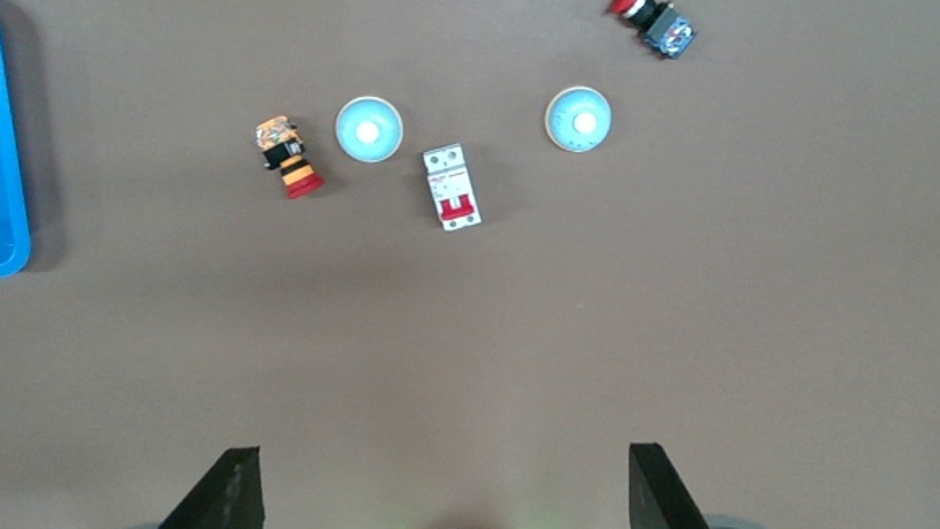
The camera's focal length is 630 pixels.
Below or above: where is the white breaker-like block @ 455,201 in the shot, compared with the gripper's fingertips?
Above
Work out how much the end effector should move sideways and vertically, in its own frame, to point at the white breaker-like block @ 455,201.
Left by 1.3 cm and up by 3.7 cm
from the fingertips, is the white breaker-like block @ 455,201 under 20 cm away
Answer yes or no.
No
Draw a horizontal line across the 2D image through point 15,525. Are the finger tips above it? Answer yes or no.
Yes
